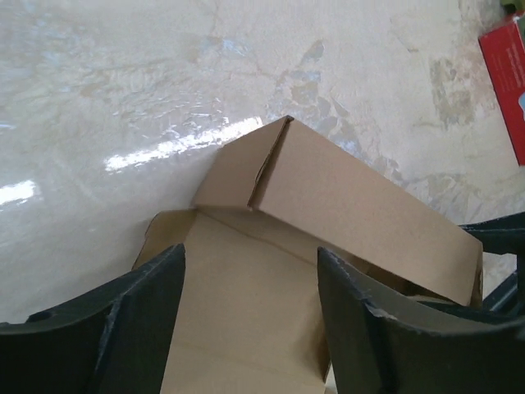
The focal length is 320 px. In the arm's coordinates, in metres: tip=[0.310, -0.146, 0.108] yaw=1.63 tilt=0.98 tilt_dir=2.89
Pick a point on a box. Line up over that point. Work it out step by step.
Box: at (283, 193)
Spot straight below the gripper: (201, 241)
Offset right in the image: about 0.015 m
Offset up in the image: about 0.028 m
Image right, in the arm's axes = (cos(yaw), sin(yaw)) = (cos(1.63), sin(1.63)) = (-0.059, 0.998)
Image up, in the arm's axes = (-sin(yaw), cos(yaw)) = (-0.998, -0.059)
Move = offset right * image right + offset up * image up = 0.015 * (-0.059, 0.998) + 0.028 * (-0.998, -0.059) = (-0.029, 0.013) m
New position = tip + move = (0.310, -0.146) + (-0.029, 0.013) = (0.281, -0.133) m
Length of the move = sqrt((-0.029)^2 + 0.013^2) = 0.032 m
Lined up before moving (within 0.02 m)? 0.032 >= 0.02, so no
